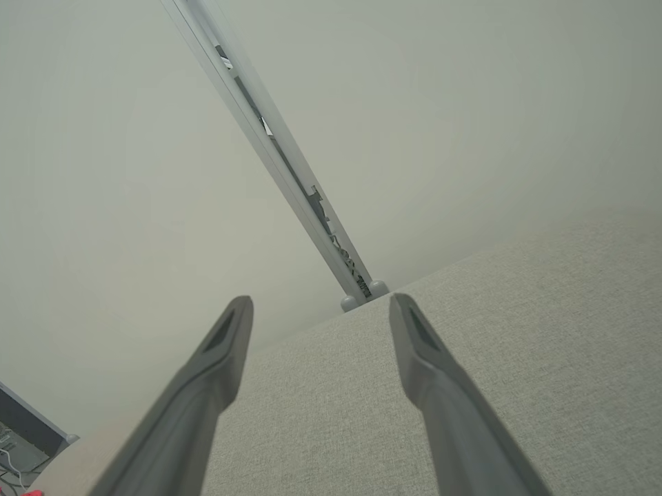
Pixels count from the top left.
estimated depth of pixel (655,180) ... 70 cm
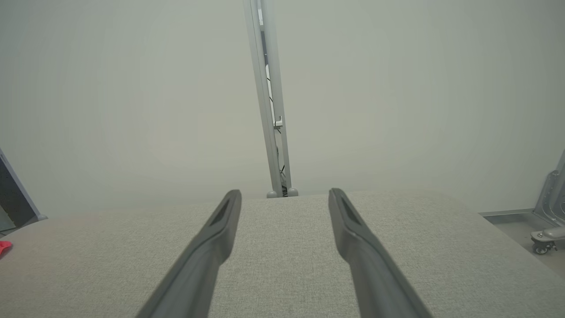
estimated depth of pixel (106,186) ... 80 cm
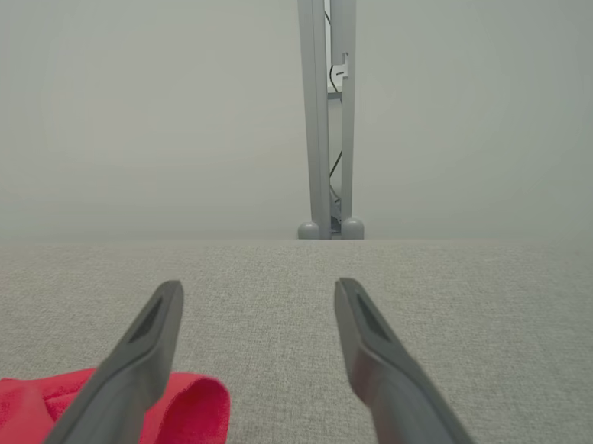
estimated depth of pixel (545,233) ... 66 cm
